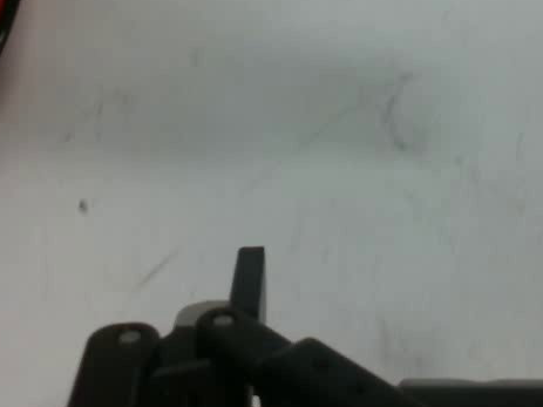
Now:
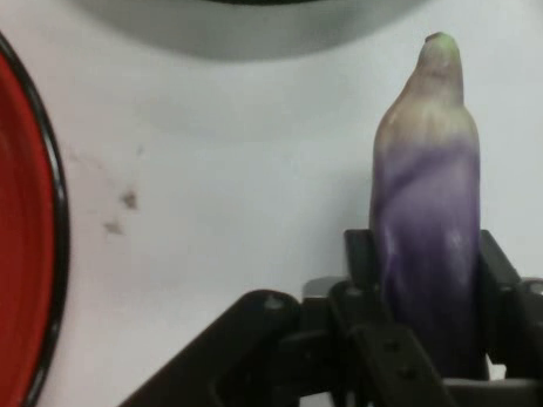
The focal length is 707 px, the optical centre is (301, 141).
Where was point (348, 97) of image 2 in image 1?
out of view
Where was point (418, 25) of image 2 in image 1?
out of view
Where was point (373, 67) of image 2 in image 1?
out of view
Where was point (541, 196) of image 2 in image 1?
out of view
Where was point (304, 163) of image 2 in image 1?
out of view
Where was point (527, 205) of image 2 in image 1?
out of view
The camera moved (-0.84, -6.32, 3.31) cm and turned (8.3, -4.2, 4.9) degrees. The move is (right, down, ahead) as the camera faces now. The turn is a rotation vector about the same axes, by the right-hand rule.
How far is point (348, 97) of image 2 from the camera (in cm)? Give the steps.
Same point in image 1: out of view, so can't triangulate
Estimated depth ≈ 25.0 cm
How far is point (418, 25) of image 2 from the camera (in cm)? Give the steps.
Same point in image 1: out of view, so can't triangulate
Estimated depth ≈ 25.4 cm
